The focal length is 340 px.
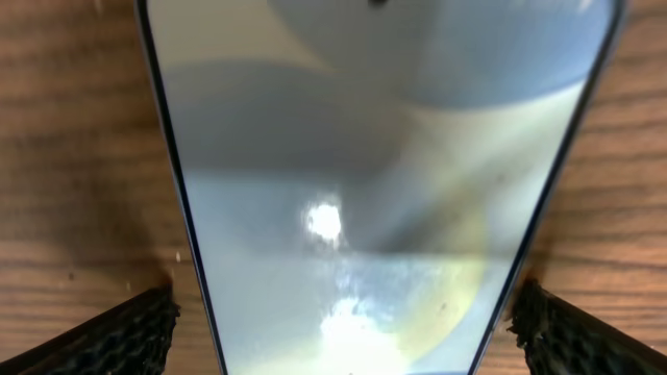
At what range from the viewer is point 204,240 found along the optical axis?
0.085 m

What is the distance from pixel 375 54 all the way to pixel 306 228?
42 mm

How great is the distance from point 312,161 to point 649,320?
0.364 feet

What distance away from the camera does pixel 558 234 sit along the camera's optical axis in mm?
84

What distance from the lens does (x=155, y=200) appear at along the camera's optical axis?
8.0 cm

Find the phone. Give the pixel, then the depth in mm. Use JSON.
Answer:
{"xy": [364, 188], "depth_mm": 77}

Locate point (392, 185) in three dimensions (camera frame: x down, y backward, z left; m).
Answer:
(-0.001, -0.076, -0.013)

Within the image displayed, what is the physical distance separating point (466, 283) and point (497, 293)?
0.010 meters

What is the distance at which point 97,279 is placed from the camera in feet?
0.307

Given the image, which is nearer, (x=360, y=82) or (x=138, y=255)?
(x=360, y=82)

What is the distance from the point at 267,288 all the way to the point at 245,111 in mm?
49

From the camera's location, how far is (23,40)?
6.2 centimetres

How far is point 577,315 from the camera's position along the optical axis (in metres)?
0.078

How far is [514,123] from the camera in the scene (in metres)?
0.069

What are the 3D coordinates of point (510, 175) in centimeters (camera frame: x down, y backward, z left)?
(-0.3, -7.5, -3.9)

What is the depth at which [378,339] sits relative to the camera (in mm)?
103

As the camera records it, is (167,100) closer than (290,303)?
Yes
